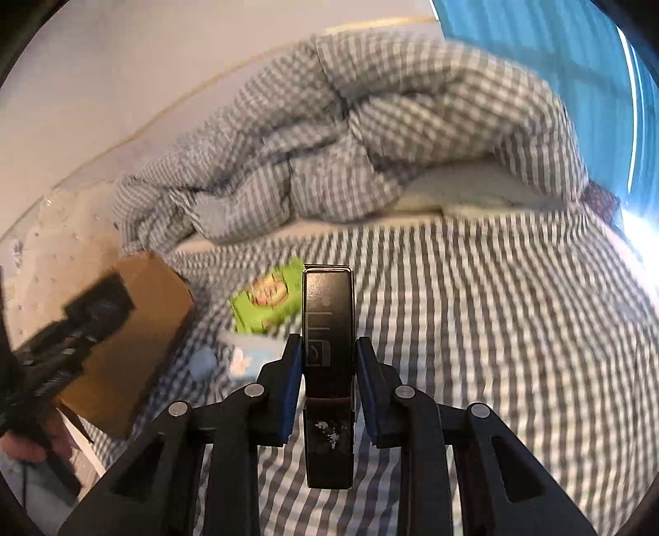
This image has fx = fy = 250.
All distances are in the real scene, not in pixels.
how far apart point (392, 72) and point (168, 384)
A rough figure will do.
Approximately 55 cm.

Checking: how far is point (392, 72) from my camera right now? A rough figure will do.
Depth: 25 cm.

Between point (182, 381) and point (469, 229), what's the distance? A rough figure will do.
Roughly 50 cm.

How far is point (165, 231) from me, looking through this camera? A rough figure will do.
Depth: 68 cm.

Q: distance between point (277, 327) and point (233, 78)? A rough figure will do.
~140 cm

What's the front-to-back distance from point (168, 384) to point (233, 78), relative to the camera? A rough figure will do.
Estimated 70 cm.

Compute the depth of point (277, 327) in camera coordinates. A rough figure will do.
Its depth is about 35 cm.

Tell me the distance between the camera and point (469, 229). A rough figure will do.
Its depth is about 35 cm.

